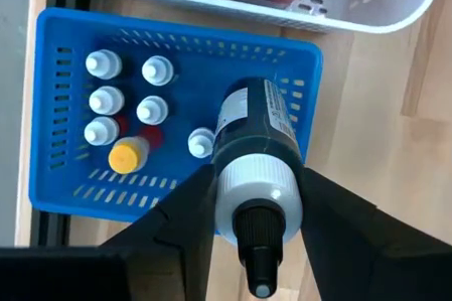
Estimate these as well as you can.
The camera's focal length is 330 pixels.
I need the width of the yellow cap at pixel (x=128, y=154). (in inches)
0.6 inches
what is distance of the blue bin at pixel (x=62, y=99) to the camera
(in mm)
194 millimeters
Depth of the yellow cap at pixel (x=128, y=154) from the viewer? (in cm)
17.1 centimeters
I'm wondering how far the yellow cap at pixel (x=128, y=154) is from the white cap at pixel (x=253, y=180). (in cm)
9.7 centimeters
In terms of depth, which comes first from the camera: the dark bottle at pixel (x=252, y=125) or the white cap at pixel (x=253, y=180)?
the white cap
